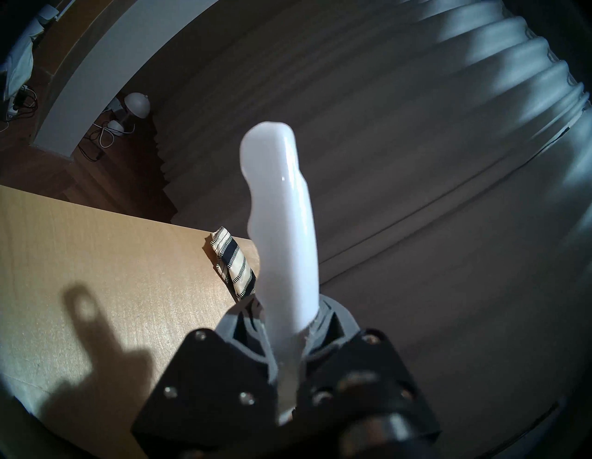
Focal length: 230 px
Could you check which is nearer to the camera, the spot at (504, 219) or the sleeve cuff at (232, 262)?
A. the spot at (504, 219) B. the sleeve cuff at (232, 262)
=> B
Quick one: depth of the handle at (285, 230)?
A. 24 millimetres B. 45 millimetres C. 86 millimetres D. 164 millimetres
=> C
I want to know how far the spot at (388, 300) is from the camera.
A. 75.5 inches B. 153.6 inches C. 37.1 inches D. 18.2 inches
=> C
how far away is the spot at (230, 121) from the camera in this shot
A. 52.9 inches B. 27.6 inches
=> A
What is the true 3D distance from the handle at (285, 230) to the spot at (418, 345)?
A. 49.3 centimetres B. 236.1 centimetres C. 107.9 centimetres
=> C
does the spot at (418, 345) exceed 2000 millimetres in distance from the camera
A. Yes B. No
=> B
